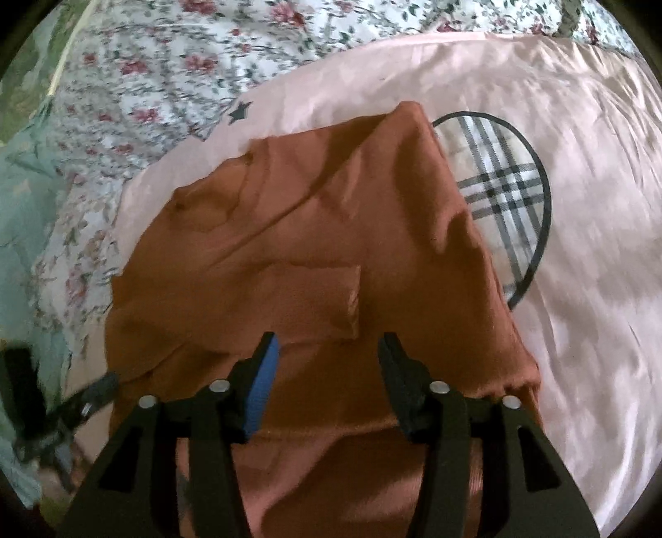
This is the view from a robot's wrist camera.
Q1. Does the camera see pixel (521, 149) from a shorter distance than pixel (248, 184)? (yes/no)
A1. yes

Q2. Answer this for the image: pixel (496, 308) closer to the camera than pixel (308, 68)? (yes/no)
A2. yes

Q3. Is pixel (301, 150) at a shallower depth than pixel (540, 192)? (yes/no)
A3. no

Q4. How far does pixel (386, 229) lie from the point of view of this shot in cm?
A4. ~16.5 centimeters

